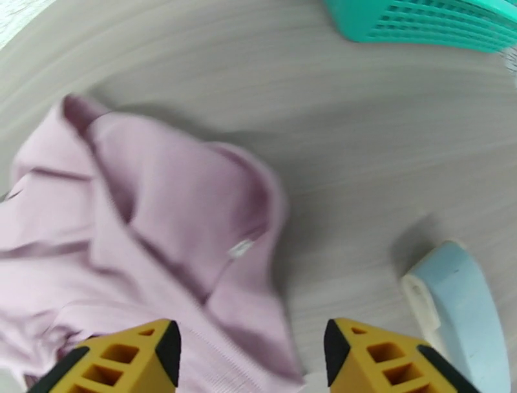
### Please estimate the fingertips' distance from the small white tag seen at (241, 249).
It measures 7.8 centimeters.

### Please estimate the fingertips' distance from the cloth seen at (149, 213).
It measures 11.5 centimeters.

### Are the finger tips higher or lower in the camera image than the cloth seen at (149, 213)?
In the camera image, the finger tips appear lower than the cloth seen at (149, 213).

